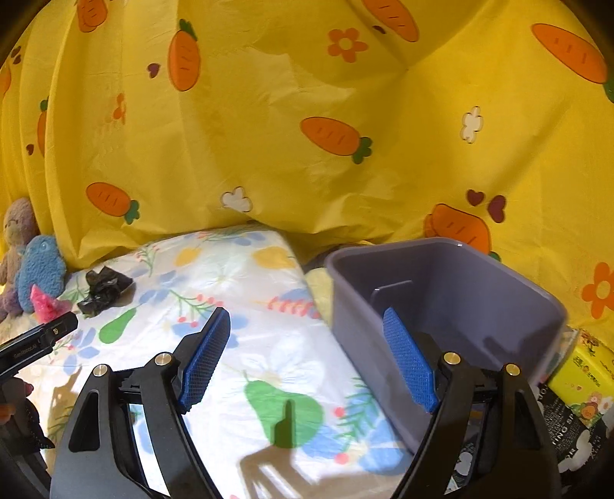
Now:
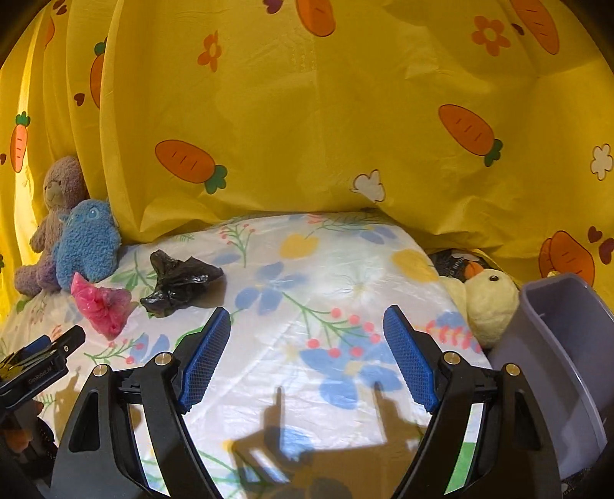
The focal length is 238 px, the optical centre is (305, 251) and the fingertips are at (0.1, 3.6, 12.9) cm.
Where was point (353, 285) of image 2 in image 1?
[217, 277]
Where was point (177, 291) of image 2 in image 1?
[101, 295]
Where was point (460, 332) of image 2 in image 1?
[301, 303]
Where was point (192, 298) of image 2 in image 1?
[111, 300]
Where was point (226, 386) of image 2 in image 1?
[120, 352]
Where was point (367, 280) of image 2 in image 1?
[228, 272]
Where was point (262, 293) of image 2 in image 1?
[157, 291]
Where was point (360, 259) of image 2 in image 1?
[226, 258]
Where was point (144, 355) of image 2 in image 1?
[79, 343]
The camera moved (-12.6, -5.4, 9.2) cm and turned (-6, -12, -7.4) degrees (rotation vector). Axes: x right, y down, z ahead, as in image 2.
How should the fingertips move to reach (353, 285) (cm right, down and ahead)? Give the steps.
In image 1: (217, 277)
Lens distortion: too large to triangulate
Depth by eye ≈ 29.7 cm
Right of the camera ≈ 6.2 cm
Down from the camera ≈ 4.3 cm
Offset = (right, down, depth) - fingertips = (6.2, 4.3, 29.7) - (0.1, 3.6, 12.9) = (6.1, 0.7, 16.8) cm
Between the fingers? no
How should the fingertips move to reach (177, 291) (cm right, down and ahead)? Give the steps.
In image 1: (101, 295)
Lens distortion: noticeable, but triangulation still works here
With the camera's turn undone = (101, 295) rotated by (6, 12, 7.4) degrees = (175, 246)
Parallax in y = 246 - 291 = -45 px
Pixels from centre = 246 - 251 = -5 px
Depth = (focal length · move down - pixels from centre · move ahead) / parallax = (238 · (-5.4) - (-5) · 9.2) / (-45) = (-1285.2 - (-46)) / (-45) = -1239.2 / (-45) = 27.5 cm
Right of the camera ≈ -16.7 cm
Down from the camera ≈ 5.3 cm
Offset = (right, down, depth) - fingertips = (-16.7, 5.3, 27.5) - (0.1, 3.6, 12.9) = (-16.8, 1.7, 14.6) cm
Between the fingers? no
